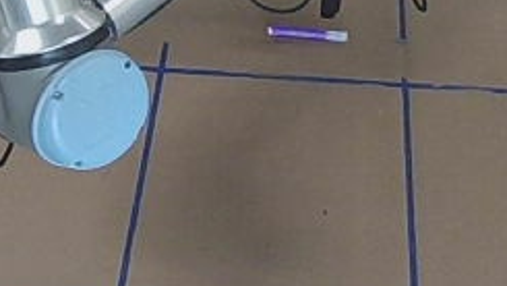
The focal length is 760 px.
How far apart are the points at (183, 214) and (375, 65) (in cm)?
40.7
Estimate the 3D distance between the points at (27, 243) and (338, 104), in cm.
51.2
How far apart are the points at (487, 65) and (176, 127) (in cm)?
52.0
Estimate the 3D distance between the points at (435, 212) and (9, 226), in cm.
61.3
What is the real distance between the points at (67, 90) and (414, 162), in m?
0.64
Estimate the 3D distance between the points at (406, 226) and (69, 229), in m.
0.48
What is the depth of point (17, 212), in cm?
110.8
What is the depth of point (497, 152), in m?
1.17
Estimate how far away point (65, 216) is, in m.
1.10
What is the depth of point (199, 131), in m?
1.19
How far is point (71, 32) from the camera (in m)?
0.69
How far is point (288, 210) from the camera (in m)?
1.11
